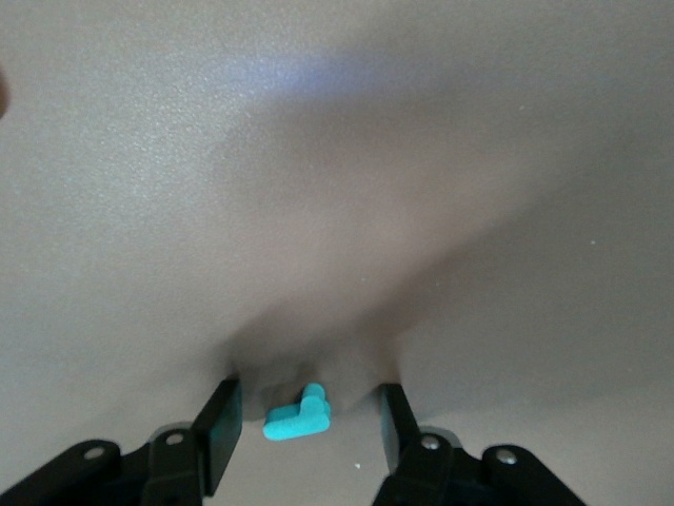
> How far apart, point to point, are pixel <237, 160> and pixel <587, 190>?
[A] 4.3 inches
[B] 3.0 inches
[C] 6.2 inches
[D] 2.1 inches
A
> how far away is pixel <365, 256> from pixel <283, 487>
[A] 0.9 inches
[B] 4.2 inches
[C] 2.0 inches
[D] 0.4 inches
B
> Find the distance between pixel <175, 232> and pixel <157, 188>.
0.6 inches
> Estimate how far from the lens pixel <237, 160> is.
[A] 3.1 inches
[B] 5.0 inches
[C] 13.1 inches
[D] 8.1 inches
B
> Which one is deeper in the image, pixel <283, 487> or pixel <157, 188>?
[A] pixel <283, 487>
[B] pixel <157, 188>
A
